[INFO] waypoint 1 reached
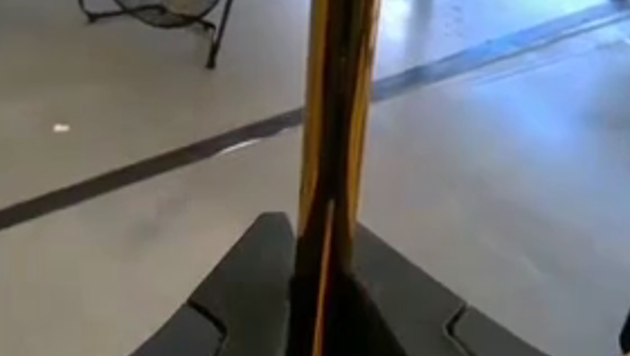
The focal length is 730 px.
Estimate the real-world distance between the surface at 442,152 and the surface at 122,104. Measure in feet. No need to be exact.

3 feet

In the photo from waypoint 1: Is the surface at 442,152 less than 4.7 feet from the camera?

no

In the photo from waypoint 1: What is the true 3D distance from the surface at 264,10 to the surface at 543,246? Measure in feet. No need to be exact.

4 feet

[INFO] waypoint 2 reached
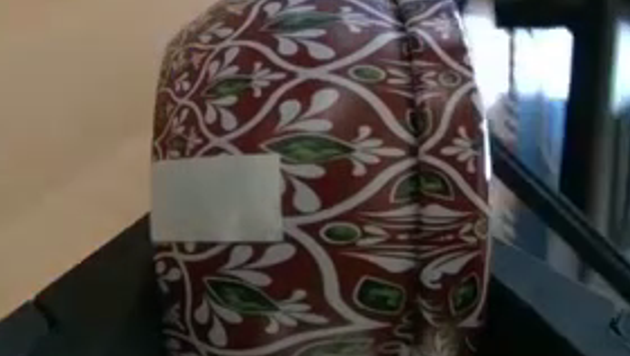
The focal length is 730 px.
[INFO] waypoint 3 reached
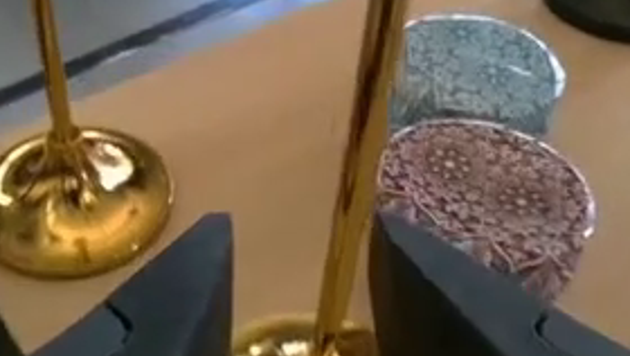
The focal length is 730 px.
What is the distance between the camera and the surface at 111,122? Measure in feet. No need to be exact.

1 foot

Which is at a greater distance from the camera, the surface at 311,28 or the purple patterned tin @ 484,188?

the surface at 311,28

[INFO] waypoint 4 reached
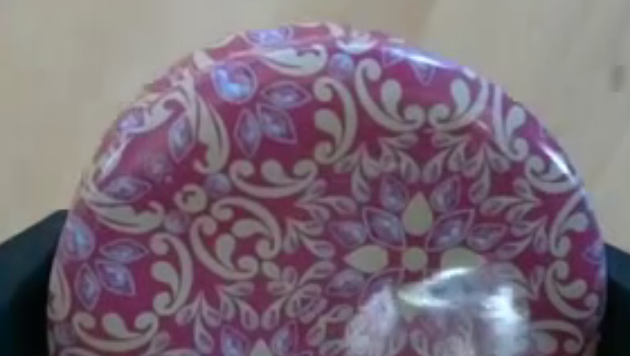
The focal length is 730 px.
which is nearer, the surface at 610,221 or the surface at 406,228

the surface at 406,228

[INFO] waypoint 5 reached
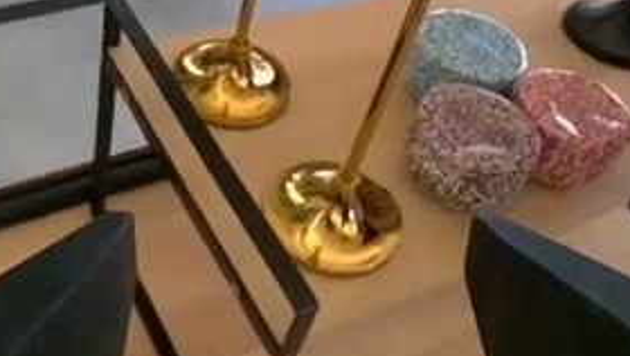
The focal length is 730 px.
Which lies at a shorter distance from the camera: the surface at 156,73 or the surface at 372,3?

the surface at 156,73

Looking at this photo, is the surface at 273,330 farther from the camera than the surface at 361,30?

no

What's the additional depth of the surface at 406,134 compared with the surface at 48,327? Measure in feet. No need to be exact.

1 foot

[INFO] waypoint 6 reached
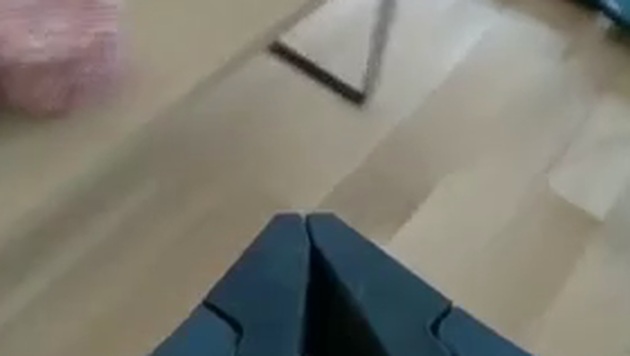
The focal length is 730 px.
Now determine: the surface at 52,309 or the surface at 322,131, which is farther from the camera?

the surface at 322,131

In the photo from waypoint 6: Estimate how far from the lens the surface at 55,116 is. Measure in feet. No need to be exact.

1 foot

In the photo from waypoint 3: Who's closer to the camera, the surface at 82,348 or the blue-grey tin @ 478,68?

the surface at 82,348

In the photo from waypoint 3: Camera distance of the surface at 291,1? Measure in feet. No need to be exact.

7 feet

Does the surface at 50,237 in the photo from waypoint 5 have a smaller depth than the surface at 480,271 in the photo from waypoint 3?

no

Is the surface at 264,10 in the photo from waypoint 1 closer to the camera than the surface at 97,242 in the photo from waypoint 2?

no

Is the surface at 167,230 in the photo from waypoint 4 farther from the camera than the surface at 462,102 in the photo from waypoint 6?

no

